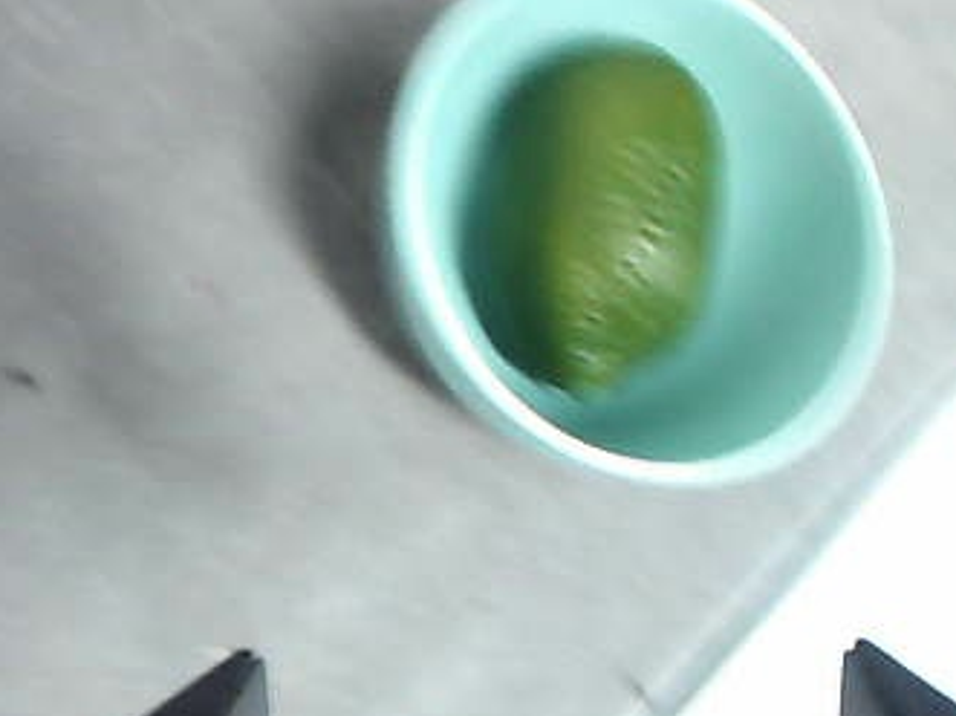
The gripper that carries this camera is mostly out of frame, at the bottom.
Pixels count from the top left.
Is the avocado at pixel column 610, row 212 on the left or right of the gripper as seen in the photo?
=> Right
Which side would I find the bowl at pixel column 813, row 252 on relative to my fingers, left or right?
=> Right
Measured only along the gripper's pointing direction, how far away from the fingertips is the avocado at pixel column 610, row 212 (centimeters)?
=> 18.1 centimeters
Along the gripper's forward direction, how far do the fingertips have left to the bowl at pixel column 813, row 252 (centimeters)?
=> 20.8 centimeters
